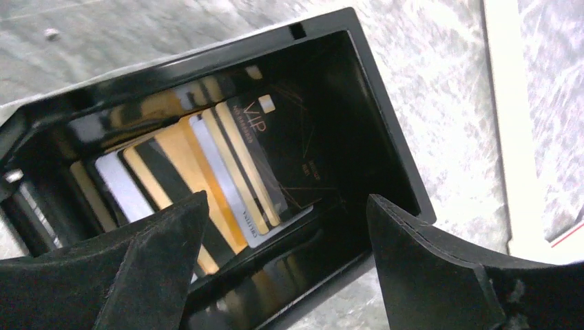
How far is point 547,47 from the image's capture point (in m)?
0.34

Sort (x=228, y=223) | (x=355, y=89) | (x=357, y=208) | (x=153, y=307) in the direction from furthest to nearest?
(x=357, y=208) → (x=228, y=223) → (x=355, y=89) → (x=153, y=307)

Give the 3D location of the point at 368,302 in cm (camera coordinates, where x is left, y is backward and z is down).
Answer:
(-5.9, -24.7, 11.6)

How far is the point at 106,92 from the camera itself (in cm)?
10.8

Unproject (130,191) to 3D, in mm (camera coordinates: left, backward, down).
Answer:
(94, -168, 16)

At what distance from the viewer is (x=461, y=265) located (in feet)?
0.21

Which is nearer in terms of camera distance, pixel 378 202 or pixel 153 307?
pixel 153 307

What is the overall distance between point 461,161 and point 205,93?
24.8cm

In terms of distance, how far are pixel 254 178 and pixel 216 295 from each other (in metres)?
0.07

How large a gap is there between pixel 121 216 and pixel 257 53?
0.385 ft

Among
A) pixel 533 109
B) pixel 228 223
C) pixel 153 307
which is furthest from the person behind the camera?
pixel 533 109

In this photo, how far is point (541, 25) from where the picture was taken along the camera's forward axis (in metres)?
0.33

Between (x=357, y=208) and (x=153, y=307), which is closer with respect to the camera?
(x=153, y=307)

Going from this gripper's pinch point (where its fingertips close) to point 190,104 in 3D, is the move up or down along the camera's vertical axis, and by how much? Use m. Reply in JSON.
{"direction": "up", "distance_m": 0.050}

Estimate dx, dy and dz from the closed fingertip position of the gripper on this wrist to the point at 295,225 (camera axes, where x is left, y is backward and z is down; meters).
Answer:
(-0.004, -0.060, 0.024)

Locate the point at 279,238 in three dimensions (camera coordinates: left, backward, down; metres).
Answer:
(0.012, -0.204, 0.051)

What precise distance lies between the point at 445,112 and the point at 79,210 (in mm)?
291

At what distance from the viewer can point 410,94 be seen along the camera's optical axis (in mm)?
260

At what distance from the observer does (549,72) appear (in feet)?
1.12

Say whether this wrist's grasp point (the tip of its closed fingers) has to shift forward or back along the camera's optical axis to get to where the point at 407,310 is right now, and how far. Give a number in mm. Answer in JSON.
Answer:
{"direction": "back", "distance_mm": 53}

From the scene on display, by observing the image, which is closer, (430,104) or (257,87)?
(257,87)

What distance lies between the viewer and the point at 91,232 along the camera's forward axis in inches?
6.34

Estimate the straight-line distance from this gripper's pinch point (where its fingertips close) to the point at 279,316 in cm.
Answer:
5.9

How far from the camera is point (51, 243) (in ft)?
0.42

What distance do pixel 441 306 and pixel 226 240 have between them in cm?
14.2

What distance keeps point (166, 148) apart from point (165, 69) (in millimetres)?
68

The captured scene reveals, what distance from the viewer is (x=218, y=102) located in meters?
0.18
